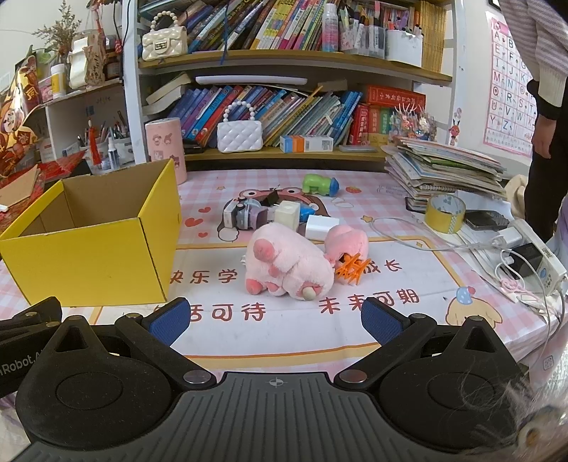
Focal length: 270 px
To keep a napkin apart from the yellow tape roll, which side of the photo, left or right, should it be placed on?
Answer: left
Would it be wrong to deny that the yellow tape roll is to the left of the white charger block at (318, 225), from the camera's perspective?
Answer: no
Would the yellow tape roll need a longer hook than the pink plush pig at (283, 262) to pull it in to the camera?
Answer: yes
